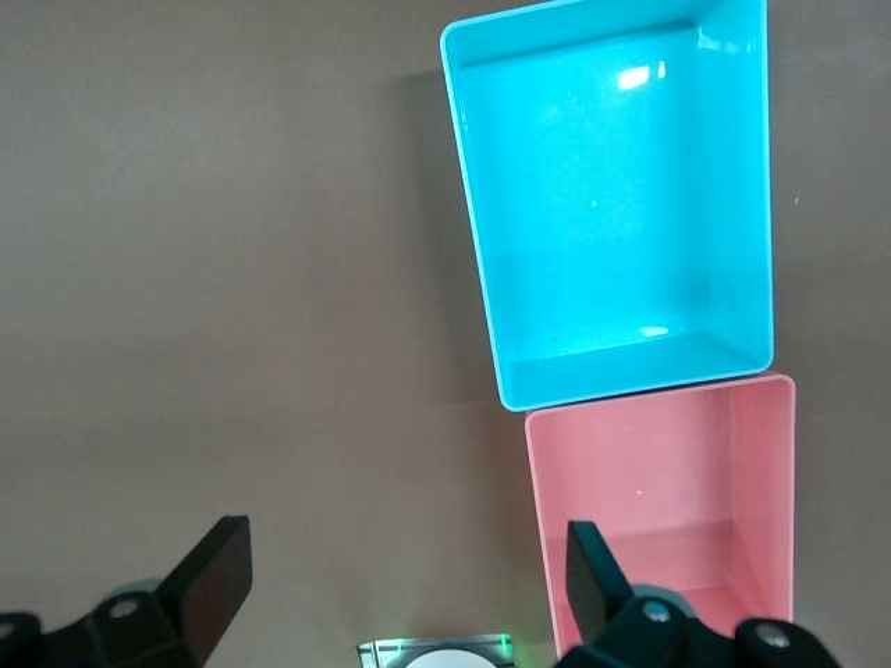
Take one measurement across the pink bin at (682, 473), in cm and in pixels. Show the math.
Actual size ≈ 25.7 cm
Opposite edges: (541, 532), (792, 497)
Size in the image = √((792 - 541)² + (532 - 497)²) = 253 px
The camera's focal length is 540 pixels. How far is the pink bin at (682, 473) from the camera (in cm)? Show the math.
Depth = focal length · actual size / size in the image = 540 · 25.7 / 253 = 54.9 cm
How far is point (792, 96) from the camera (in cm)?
49.8
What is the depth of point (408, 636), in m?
0.678
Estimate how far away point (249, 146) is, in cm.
52.5
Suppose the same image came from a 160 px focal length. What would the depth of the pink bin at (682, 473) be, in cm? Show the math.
Depth = focal length · actual size / size in the image = 160 · 25.7 / 253 = 16.3 cm
